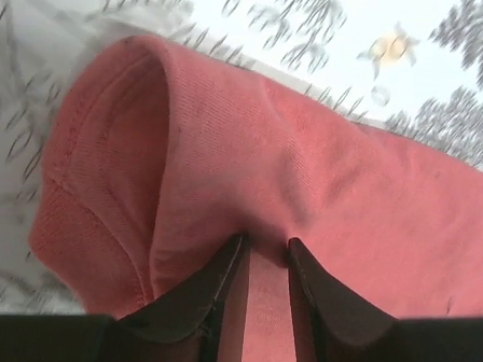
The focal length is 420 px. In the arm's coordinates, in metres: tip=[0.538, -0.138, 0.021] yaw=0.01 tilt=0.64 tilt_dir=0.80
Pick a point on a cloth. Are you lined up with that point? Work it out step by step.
Cloth: pixel (180, 150)
Going straight down, the gripper lands at: (263, 244)
Error right in the picture ≈ -0.028 m
Error up in the picture ≈ 0.041 m
Picture right, in the arm's axes = (cos(yaw), sin(yaw)) = (cos(0.01), sin(0.01)) = (1.000, 0.010)
Picture up, in the arm's axes = (-sin(yaw), cos(yaw)) = (-0.010, 1.000)
Move = error right * picture right + error up * picture up = -0.028 * (1.000, 0.010) + 0.041 * (-0.010, 1.000) = (-0.028, 0.041) m
Target = tip + move = (0.538, -0.138) + (-0.028, 0.041) = (0.510, -0.097) m
Distance to move = sqrt((-0.028)^2 + 0.041^2) = 0.050 m
Lined up (within 0.02 m)? 0.050 >= 0.02, so no
